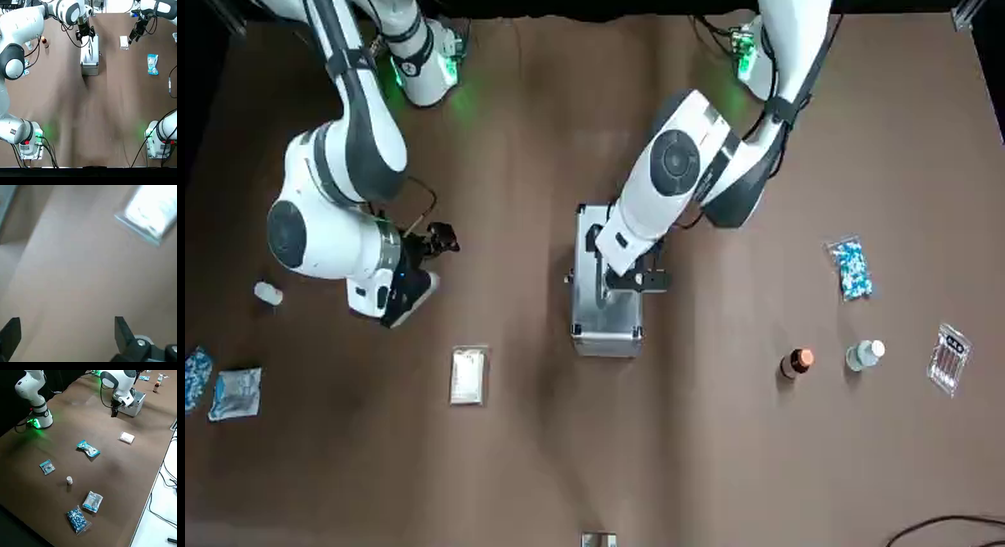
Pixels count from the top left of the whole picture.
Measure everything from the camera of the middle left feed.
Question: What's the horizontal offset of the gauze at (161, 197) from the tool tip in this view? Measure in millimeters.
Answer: Right by 145 mm

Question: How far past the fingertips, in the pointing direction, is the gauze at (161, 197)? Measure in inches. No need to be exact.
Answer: 5 in

